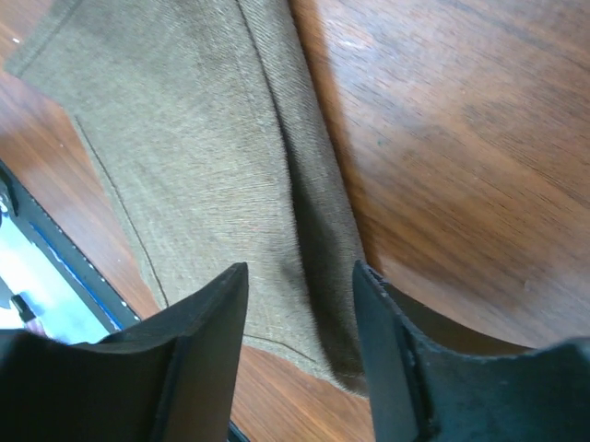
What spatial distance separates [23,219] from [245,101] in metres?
0.54

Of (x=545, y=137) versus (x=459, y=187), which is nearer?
(x=545, y=137)

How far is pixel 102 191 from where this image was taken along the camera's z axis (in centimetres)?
32.2

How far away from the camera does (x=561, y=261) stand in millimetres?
118

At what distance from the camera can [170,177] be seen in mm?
224

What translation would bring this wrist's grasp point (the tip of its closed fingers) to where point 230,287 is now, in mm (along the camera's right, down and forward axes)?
(-21, 1, -37)

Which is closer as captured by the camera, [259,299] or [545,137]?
[545,137]

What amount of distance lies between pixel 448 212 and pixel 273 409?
238 mm

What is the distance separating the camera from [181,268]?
0.896 ft

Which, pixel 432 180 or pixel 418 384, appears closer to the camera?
pixel 418 384

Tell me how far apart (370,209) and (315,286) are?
0.157 ft

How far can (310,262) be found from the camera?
0.17m

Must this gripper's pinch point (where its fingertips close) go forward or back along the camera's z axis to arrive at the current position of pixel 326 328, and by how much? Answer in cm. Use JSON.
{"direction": "forward", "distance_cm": 3.2}

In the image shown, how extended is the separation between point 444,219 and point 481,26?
6.5cm

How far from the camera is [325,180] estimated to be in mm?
150

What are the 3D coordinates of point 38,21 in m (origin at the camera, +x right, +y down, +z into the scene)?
(-0.193, -0.150, 0.262)

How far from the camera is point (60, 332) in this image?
0.73m

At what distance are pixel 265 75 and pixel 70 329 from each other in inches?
27.11

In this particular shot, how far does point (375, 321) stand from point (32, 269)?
0.73 m

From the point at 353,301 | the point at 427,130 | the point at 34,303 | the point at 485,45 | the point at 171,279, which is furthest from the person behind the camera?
the point at 34,303

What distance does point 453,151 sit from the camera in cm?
12.5

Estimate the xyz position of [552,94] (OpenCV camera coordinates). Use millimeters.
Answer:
(71, -38, 101)

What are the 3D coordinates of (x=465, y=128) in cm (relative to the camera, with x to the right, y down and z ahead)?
(5.4, -3.3, 11.9)

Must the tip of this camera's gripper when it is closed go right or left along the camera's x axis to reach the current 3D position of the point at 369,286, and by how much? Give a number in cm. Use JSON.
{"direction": "right", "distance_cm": 2.3}

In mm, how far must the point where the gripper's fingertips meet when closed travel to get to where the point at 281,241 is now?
27

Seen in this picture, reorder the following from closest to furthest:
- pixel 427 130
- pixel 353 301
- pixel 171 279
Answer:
pixel 427 130
pixel 353 301
pixel 171 279

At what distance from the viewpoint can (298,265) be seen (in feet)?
0.57
